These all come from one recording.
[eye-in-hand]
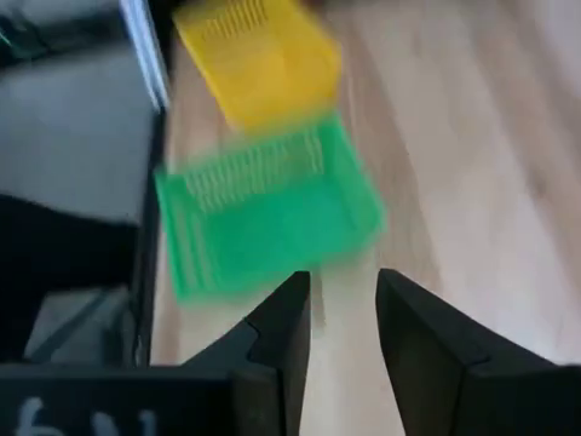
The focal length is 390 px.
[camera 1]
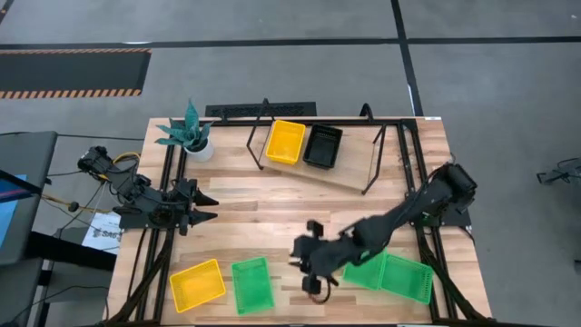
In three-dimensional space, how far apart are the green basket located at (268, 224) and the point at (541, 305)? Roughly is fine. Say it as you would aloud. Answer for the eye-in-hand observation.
Two hundred twenty-one millimetres.
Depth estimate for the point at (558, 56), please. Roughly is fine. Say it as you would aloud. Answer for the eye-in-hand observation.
Three hundred sixty-three millimetres.
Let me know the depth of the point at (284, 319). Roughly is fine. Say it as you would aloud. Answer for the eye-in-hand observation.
Seventy-four millimetres.
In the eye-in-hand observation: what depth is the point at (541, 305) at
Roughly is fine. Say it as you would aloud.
Two hundred seventy millimetres.
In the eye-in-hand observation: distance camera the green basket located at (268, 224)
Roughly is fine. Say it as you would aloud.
Three hundred forty-nine millimetres.
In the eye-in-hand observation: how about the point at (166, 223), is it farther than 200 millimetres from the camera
Yes.
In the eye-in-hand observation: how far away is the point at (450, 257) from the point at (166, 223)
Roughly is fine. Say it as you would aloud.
Two hundred twenty-five millimetres.
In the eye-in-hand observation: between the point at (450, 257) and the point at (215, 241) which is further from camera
The point at (215, 241).
